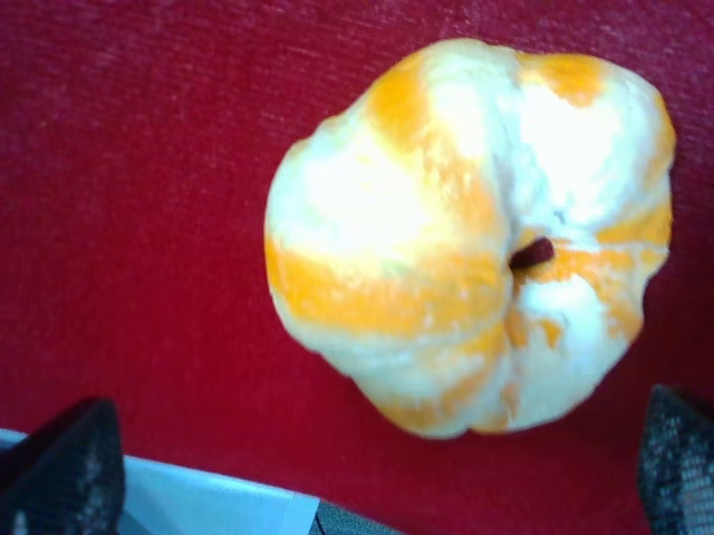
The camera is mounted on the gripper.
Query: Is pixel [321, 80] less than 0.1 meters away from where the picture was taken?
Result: No.
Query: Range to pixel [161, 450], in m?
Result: Approx. 0.230 meters.
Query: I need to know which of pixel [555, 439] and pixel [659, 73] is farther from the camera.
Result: Pixel [555, 439].
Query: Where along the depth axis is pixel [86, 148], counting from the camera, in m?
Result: Approx. 0.183 meters.
